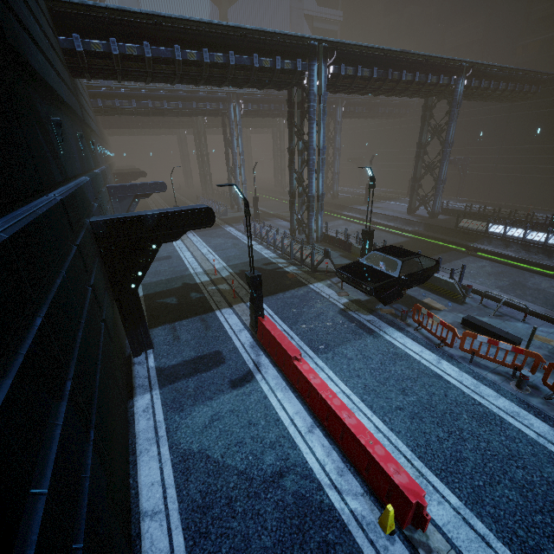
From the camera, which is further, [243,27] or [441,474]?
[243,27]

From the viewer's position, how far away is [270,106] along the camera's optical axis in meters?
30.3

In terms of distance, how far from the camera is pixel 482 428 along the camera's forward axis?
6.93m

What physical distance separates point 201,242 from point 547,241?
24319 millimetres

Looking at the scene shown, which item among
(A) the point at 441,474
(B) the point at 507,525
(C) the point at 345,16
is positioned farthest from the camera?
(C) the point at 345,16

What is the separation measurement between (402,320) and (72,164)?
514 inches

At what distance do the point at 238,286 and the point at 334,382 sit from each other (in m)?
7.85

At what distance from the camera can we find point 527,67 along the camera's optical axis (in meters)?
38.4

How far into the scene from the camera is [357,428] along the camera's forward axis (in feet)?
20.4

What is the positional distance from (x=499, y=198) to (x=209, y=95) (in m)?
34.1

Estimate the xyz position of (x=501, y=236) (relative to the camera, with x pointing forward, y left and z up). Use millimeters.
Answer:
(20359, -16510, 2958)

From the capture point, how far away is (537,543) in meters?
4.93

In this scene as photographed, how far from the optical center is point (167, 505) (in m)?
5.69

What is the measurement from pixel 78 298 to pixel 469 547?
8.20m

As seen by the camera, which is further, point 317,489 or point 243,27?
point 243,27

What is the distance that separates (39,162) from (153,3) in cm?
5485

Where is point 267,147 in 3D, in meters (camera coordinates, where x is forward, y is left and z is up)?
(79.50, 2.61, 37.14)

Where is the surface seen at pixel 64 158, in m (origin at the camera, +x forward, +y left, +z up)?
(7.88, 6.04, 3.36)

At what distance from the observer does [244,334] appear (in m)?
10.9

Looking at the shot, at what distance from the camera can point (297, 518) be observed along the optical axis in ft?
17.7

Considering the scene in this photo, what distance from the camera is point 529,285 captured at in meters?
15.9

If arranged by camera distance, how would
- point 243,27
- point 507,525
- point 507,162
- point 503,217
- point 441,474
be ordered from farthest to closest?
point 507,162, point 503,217, point 243,27, point 441,474, point 507,525

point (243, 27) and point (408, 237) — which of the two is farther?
point (408, 237)
